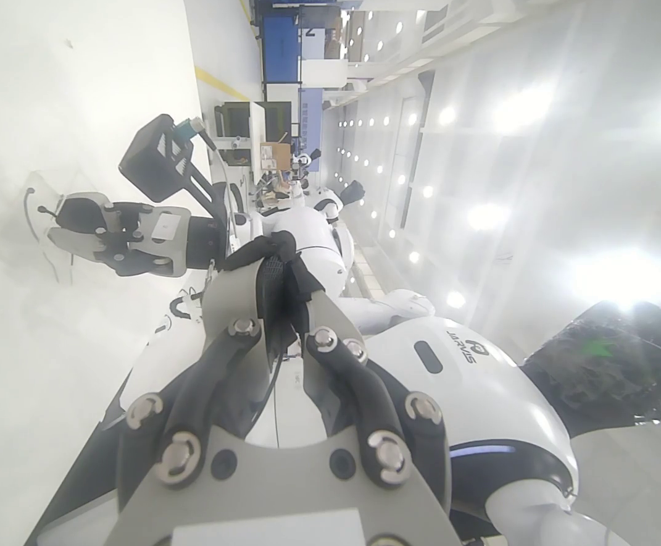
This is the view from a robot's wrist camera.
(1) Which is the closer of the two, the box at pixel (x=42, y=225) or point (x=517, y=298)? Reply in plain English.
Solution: The box at pixel (x=42, y=225) is the nearer one.
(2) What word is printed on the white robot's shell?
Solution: JARVIS
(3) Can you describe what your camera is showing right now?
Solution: A sideways view past my gripper's grey and black fingers shows white robots, one marked JARVIS, in a large bright indoor space with many ceiling lights.
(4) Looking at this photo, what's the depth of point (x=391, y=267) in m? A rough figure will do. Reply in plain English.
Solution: The camera is 6.5 meters from point (x=391, y=267).
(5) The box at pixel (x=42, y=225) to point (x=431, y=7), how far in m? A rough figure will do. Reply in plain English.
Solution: Just about 6.0 meters.
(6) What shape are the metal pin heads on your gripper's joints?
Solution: Round
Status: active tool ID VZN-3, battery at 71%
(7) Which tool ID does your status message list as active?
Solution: VZN-3
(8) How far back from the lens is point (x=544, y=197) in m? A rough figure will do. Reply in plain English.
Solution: Approximately 4.1 meters.
